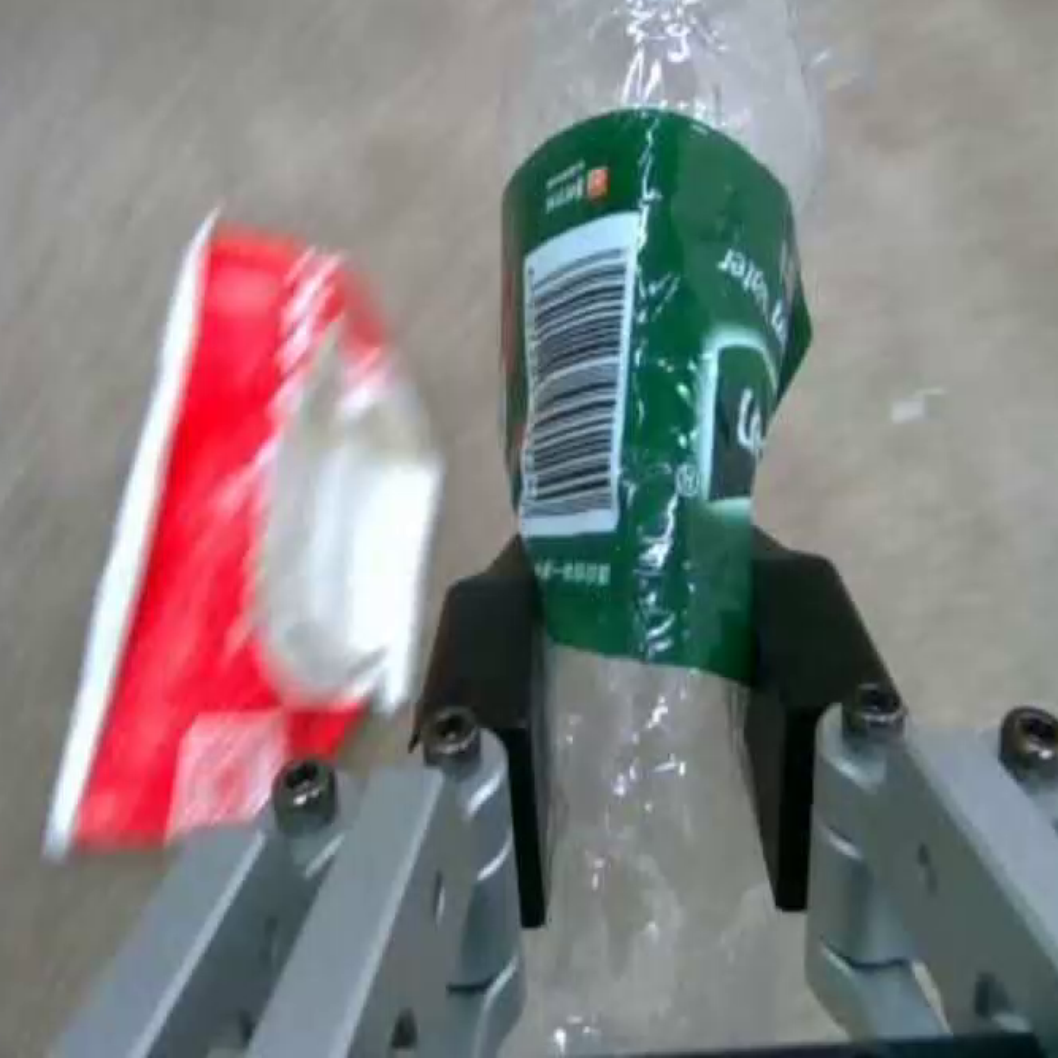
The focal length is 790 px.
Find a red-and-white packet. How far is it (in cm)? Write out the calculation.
Position in the image: (316, 465)
Opposite edges: (114, 532), (418, 597)
Apparent size = sqrt((418 - 114)^2 + (597 - 532)^2) = 311 px
Real size: about 10.0 cm
Distance from the camera = focal length * real size / apparent size = 790 * 10.0 / 311 = 25.4 cm
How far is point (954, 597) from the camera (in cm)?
38.0
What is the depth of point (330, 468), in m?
0.269
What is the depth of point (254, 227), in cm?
30.2
